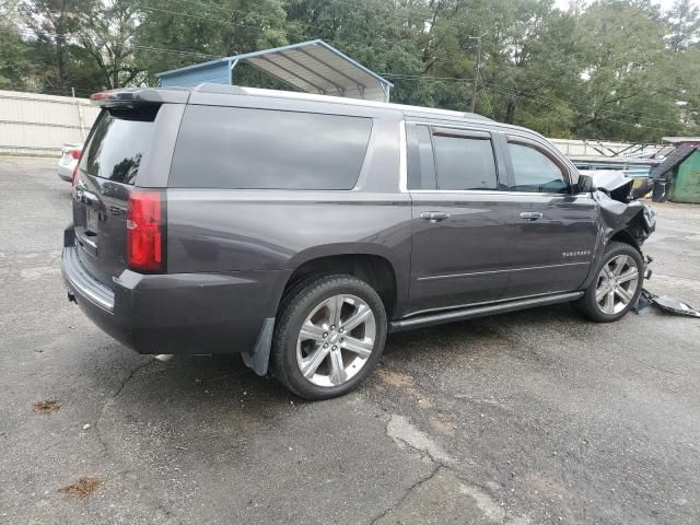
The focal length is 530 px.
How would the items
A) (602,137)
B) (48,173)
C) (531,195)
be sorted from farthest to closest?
1. (602,137)
2. (48,173)
3. (531,195)

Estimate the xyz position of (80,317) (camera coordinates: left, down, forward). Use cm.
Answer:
(229, 47, 448)

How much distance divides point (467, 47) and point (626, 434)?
153ft

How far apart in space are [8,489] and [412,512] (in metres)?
1.83

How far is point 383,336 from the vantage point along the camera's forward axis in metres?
3.46

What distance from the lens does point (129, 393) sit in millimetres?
3279

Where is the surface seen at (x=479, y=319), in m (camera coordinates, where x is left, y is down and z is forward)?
(-1.23, 0.54, 4.99)

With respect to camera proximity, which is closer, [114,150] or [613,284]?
[114,150]

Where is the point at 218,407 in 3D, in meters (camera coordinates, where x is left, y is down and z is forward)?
(0.79, 0.87, 3.17)

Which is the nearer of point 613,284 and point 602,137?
point 613,284

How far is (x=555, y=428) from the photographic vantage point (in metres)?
3.12

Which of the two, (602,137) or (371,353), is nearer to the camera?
(371,353)

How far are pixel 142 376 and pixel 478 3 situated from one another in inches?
1888

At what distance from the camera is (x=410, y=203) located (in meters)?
3.40

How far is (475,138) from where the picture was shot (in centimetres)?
388

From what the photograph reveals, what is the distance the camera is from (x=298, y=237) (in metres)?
2.93

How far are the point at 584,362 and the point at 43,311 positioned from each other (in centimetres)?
456

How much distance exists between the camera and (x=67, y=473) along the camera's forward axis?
2.51m

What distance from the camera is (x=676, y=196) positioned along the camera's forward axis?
17969 mm

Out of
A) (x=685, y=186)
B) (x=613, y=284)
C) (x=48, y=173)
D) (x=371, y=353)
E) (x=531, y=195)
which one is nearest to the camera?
(x=371, y=353)

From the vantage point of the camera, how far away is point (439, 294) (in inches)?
146

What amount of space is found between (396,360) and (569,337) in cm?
173

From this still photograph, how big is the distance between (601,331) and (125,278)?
4133 millimetres
